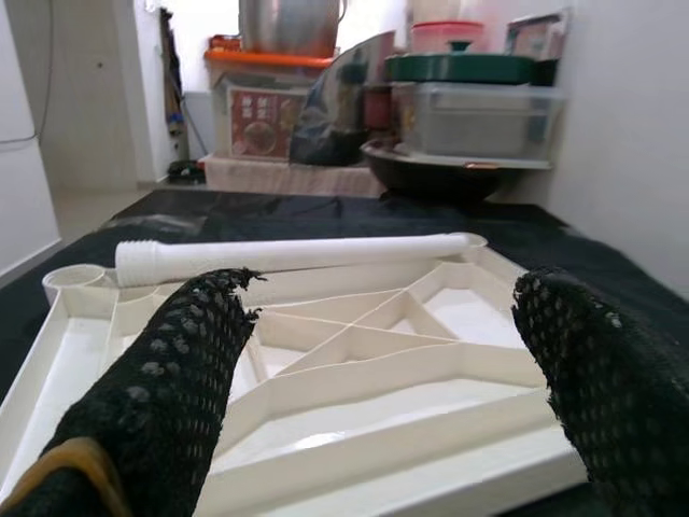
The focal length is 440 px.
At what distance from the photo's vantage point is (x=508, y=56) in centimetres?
78.4

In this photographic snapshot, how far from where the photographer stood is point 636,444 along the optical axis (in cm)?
6.5

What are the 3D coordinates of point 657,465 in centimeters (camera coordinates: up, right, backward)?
(-3.0, 4.5, -6.2)

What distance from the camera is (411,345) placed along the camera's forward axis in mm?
346

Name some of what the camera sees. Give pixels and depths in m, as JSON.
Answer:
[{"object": "loose leg", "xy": [292, 257], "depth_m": 0.457}]

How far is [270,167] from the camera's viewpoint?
1171mm

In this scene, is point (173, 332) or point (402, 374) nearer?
point (173, 332)

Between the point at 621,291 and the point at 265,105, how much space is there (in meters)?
0.942

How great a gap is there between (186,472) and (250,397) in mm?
223

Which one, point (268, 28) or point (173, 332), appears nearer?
point (173, 332)

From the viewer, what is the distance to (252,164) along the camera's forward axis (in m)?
1.176

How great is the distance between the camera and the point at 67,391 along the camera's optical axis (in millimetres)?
305

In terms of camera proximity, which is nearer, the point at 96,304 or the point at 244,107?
the point at 96,304

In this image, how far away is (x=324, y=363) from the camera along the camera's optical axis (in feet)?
1.090

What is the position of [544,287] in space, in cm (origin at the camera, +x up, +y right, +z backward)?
(-0.7, 4.1, -8.9)

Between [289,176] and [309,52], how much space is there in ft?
1.081

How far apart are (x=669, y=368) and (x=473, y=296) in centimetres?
44.8

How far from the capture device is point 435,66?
81.9 cm
